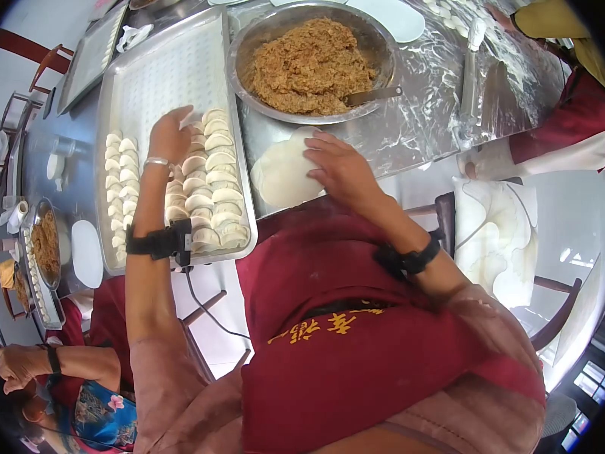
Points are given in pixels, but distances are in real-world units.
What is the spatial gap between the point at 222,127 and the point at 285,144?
120 millimetres

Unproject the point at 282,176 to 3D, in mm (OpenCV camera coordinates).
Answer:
(-32, -83, 376)

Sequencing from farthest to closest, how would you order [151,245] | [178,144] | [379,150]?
[379,150]
[178,144]
[151,245]

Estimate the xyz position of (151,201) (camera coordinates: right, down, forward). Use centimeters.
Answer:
(-19.1, -3.2, 24.9)

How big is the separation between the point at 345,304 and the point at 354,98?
1.014ft

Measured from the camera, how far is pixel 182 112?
29.0 centimetres

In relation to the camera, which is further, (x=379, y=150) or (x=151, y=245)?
(x=379, y=150)

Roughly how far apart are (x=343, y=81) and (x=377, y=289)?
316 millimetres

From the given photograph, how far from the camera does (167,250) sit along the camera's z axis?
0.267 meters

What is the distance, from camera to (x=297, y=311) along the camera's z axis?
0.322 m

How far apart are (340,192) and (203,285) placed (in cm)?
92.0

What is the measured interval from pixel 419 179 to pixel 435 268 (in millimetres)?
790

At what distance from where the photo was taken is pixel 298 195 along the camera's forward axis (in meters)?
0.378

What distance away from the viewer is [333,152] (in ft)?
1.045

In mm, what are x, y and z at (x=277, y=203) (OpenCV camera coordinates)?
(-40, -38, 384)

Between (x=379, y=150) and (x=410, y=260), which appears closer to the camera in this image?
(x=410, y=260)

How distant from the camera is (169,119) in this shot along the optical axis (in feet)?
0.900

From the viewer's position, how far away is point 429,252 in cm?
29.3

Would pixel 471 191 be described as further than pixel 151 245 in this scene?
Yes

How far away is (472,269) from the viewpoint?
47.7cm

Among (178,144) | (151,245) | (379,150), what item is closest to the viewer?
(151,245)

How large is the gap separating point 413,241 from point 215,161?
338 mm

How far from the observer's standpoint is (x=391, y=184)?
3.195 ft
